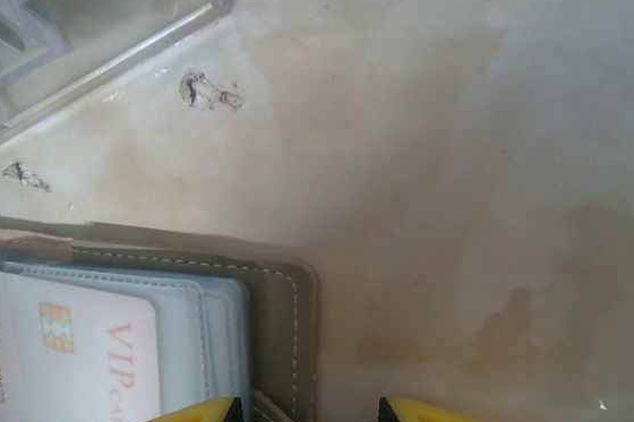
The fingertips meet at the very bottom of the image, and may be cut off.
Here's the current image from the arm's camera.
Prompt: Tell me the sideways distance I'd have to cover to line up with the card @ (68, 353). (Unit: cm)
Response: Roughly 5.6 centimeters to the left.

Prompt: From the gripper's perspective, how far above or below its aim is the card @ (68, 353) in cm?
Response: Go 0.7 centimeters up.

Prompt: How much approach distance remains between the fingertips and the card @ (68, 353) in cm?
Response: The card @ (68, 353) is 1.3 centimeters ahead.

